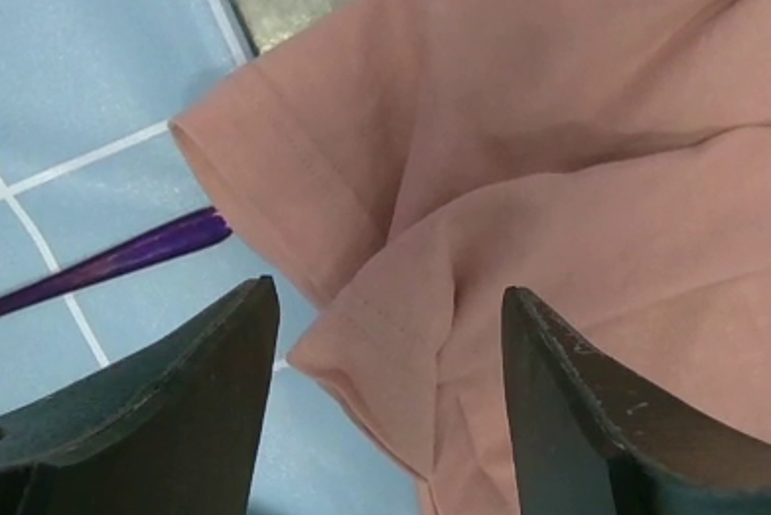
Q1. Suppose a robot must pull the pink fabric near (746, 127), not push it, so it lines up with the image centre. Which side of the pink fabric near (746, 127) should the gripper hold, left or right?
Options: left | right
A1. left

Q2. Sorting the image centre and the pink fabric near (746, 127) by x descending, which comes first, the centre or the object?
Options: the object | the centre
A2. the object

